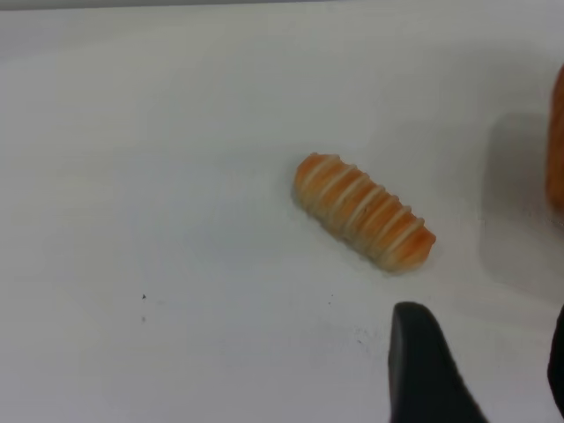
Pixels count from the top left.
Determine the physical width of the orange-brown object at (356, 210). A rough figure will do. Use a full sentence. The orange-brown object at (356, 210) measures 6 cm across.
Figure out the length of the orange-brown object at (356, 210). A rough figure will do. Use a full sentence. The longest side of the orange-brown object at (356, 210) is approximately 15 cm.
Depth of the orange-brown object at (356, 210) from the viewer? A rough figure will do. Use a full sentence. The z-distance from the camera to the orange-brown object at (356, 210) is 49 cm.
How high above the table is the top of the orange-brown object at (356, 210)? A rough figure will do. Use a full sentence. Measured up from the table, the highest point of the orange-brown object at (356, 210) is at 4 cm.
